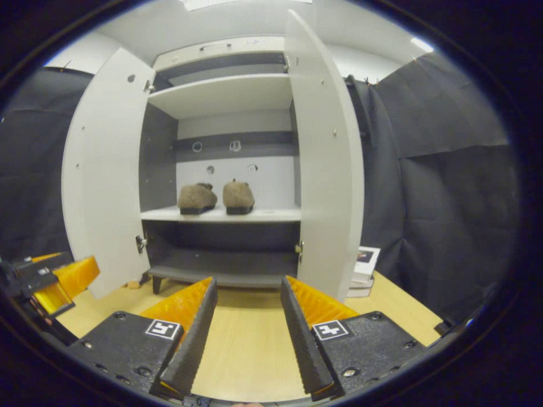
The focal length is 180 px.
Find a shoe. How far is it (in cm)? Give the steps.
Location: (238, 198)
Endpoints: (223, 196), (253, 196)
Size in pixels = 253 - 223 = 30 px
Actual size ≈ 7.0 cm
Distance = focal length × actual size / size in pixels = 180 × 7.0 / 30 = 42.0 cm
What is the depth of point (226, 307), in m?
0.481
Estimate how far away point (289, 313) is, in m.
0.101
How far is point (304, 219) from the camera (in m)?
0.389
